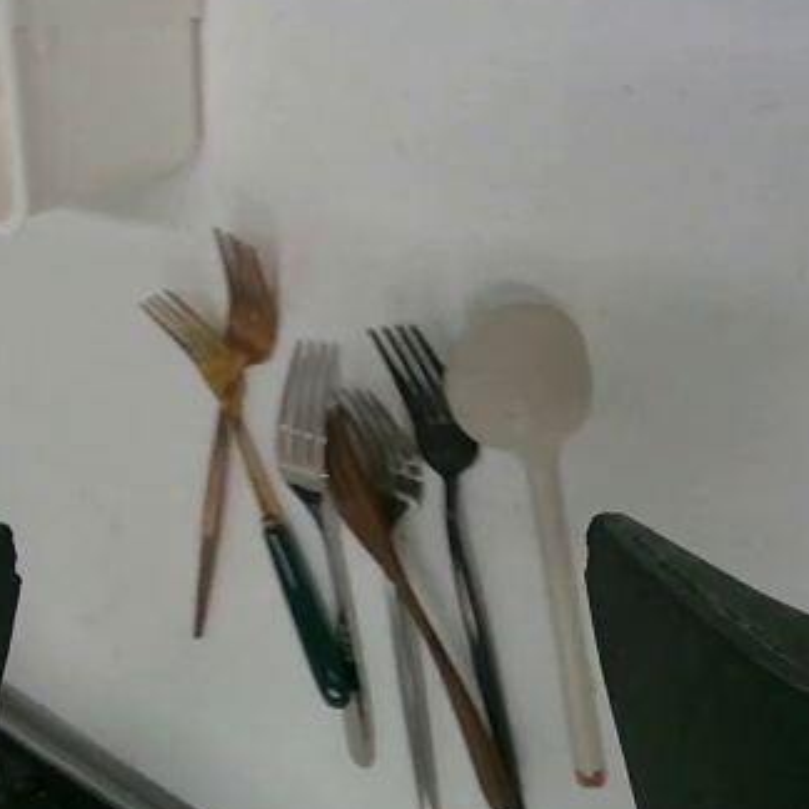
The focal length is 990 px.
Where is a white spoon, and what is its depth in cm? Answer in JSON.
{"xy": [520, 365], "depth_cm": 31.5}
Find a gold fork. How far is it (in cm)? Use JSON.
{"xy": [220, 365], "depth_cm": 41.0}
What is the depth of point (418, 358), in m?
0.35
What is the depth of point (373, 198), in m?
0.34
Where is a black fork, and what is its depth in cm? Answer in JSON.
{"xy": [405, 348], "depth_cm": 34.8}
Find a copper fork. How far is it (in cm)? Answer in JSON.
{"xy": [255, 310], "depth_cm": 38.8}
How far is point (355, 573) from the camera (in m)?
0.40
